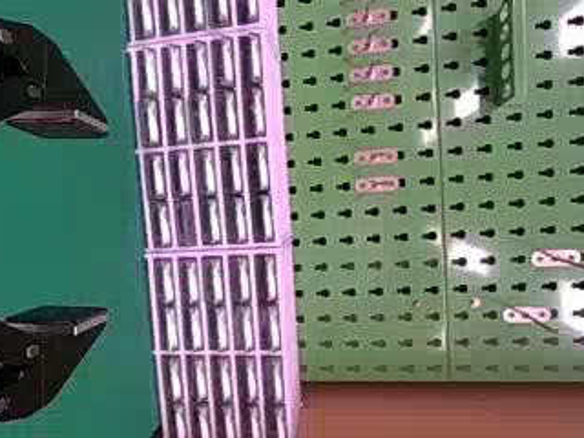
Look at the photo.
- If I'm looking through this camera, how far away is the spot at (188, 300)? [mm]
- 620 mm
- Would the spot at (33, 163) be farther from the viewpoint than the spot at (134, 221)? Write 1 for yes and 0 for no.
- 0
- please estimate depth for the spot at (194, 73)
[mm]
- 603 mm
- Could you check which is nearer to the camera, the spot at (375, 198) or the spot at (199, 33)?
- the spot at (199, 33)
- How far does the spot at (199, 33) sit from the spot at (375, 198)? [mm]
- 404 mm
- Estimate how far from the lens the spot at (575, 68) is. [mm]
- 677 mm
